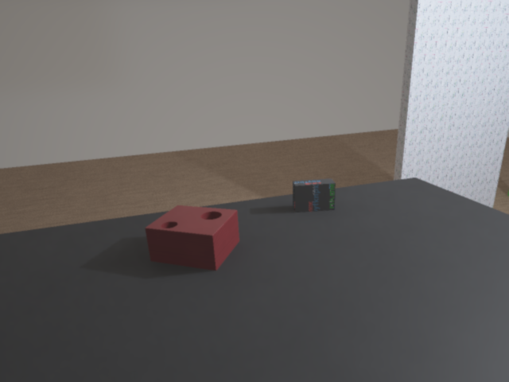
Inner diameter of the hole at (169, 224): 27 mm
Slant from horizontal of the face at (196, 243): 90 degrees
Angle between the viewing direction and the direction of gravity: 71 degrees
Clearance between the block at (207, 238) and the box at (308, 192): 165 mm
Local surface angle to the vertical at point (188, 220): 90 degrees
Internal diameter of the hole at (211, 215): 36 mm
